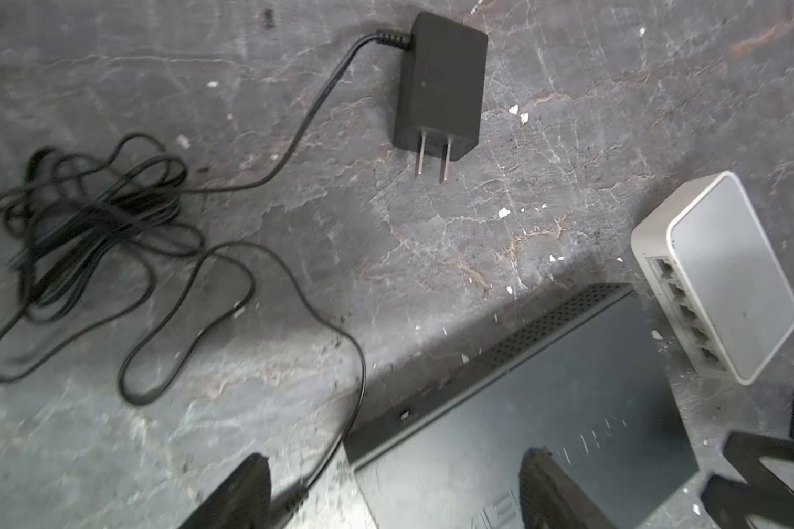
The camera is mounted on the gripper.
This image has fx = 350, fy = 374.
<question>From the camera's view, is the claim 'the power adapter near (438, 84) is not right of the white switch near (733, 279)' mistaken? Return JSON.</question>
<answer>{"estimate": "no"}</answer>
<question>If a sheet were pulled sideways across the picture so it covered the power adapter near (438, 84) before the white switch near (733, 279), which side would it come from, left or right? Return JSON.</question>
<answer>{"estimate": "left"}</answer>
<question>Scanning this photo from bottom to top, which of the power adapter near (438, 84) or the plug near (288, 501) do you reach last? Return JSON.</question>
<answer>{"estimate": "the power adapter"}</answer>
